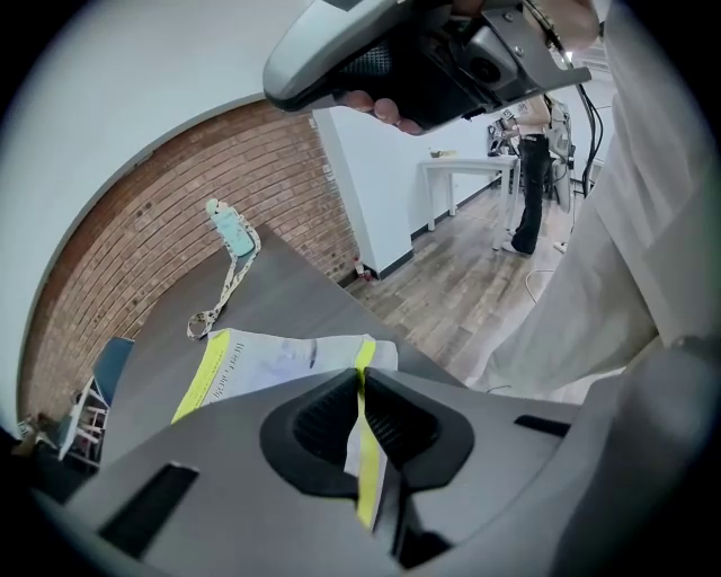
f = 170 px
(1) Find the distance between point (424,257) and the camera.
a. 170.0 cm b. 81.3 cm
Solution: a
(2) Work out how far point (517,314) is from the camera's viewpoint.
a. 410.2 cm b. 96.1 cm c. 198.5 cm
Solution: b
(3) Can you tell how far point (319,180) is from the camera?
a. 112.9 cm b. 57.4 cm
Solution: a
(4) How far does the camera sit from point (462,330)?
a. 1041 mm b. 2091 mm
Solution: a
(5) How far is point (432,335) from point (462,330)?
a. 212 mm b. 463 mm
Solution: a
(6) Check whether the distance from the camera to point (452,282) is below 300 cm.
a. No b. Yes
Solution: b
